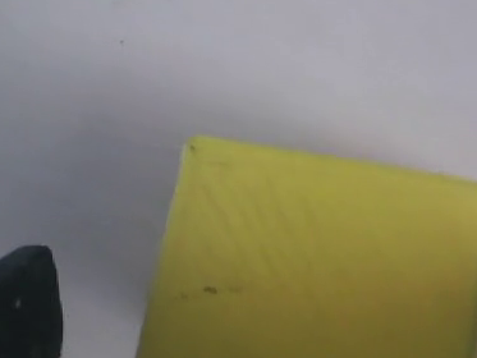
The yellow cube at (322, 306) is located 14 mm from the end effector's fingertips.
